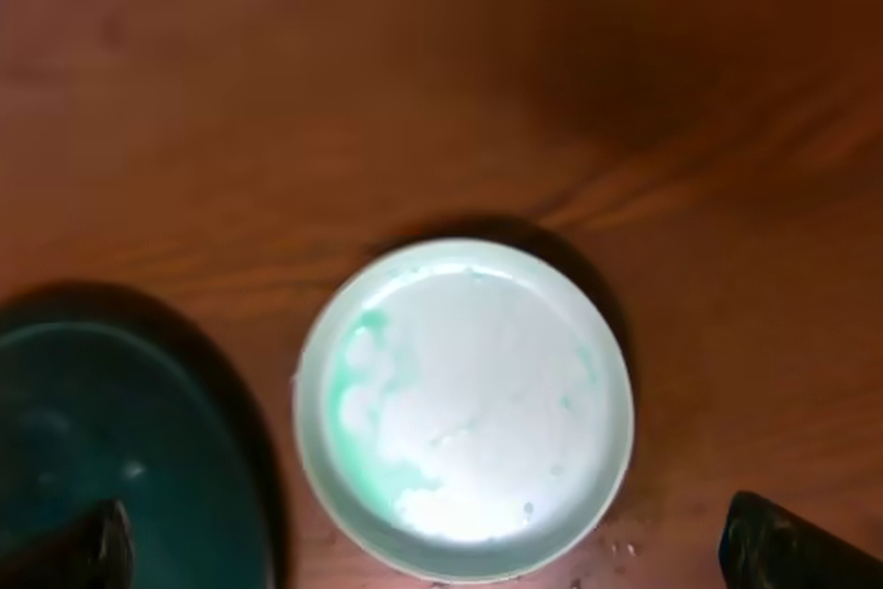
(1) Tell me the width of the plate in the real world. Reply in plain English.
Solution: Around 19 cm across.
